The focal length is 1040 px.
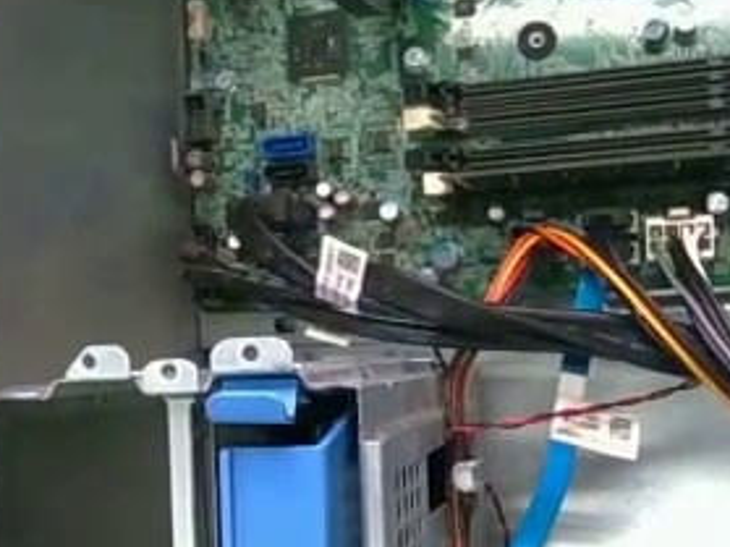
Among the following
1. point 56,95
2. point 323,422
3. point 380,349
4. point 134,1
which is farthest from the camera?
point 134,1

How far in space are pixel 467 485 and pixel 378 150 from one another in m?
0.122

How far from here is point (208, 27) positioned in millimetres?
364

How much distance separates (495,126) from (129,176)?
0.113 metres

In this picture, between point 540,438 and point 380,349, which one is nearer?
point 380,349

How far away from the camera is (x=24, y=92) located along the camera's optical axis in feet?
0.813

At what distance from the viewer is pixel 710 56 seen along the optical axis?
31.5cm

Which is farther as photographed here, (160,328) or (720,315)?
(160,328)

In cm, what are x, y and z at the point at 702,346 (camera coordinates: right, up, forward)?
(8.6, -1.9, 26.7)

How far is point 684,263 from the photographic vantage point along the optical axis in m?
0.280

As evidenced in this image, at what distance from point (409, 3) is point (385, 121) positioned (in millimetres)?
39

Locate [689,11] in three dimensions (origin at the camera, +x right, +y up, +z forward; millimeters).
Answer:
(98, 78, 322)

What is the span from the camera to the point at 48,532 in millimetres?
265

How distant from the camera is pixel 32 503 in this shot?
0.258 metres

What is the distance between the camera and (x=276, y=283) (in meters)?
0.294

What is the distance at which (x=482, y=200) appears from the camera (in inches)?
13.20

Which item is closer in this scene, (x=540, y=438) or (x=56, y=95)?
(x=56, y=95)

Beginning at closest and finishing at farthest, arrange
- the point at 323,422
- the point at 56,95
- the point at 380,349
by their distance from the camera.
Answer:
the point at 323,422, the point at 56,95, the point at 380,349

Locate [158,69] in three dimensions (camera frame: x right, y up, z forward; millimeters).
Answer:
(-68, 66, 343)

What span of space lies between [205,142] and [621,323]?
0.157 metres

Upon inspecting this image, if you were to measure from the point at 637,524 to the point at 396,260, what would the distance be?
0.116 m

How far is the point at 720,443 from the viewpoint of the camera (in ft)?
1.079

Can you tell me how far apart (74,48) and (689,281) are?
6.84 inches
